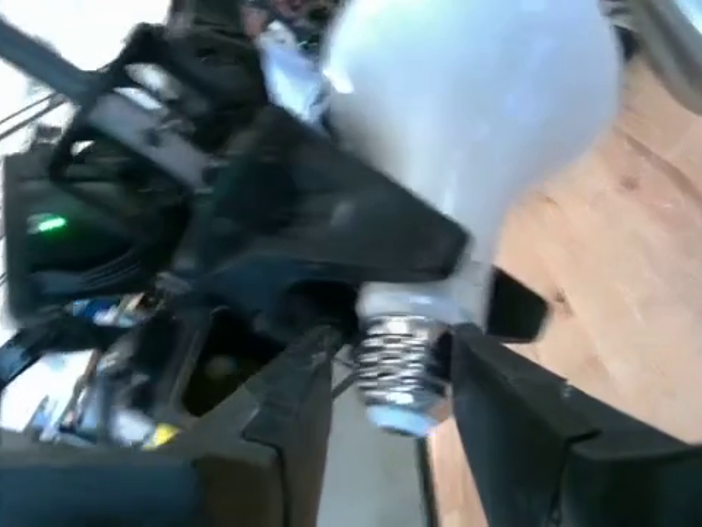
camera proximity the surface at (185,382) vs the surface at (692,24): The surface at (185,382).
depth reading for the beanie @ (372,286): Beanie not visible.
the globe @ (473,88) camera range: 12 centimetres.
